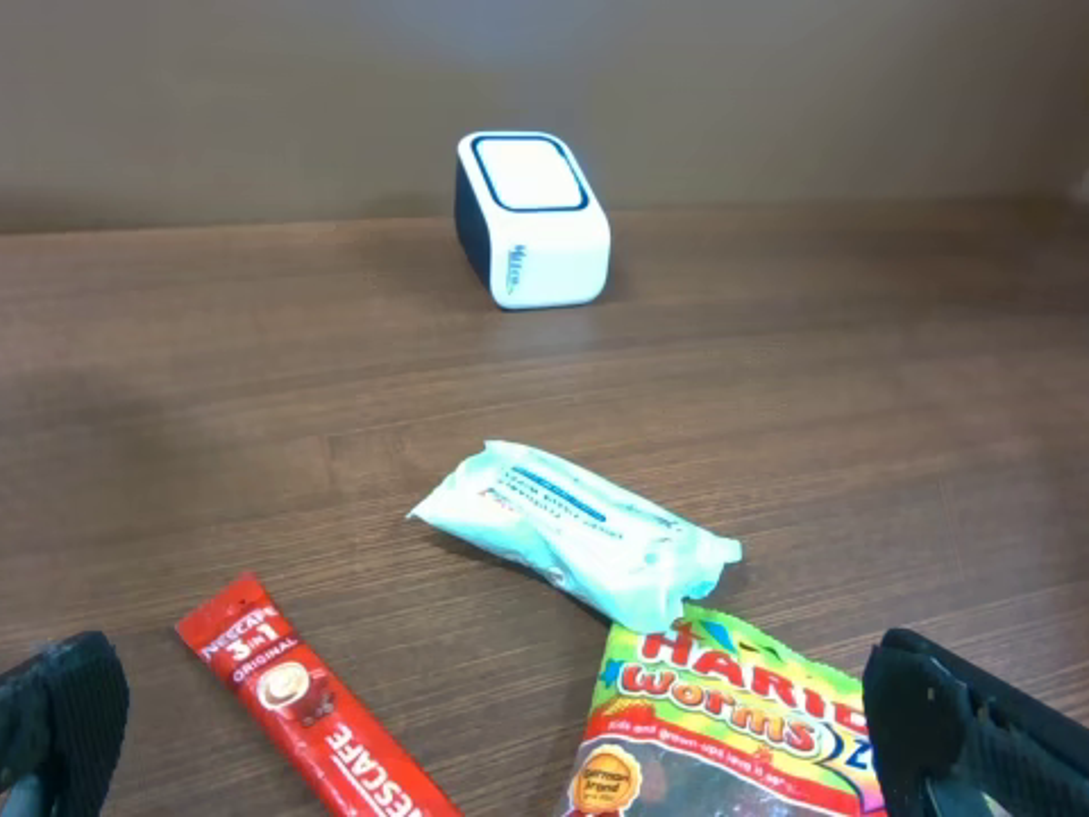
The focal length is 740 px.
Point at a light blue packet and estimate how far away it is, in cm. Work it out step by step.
Position in the image: (529, 507)
Edges: (451, 475), (703, 594)
Apparent size = √((703 − 451)² + (594 − 475)²) = 279 px
Real size ≈ 12.0 cm
Depth = focal length × real size ÷ apparent size = 740 × 12.0 ÷ 279 = 31.8 cm
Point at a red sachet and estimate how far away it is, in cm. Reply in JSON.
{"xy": [352, 761], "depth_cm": 23.9}
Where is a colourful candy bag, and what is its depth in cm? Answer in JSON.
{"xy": [724, 736], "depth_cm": 24.0}
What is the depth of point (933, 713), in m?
0.081
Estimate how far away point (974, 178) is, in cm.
83.4
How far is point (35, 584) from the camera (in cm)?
29.4
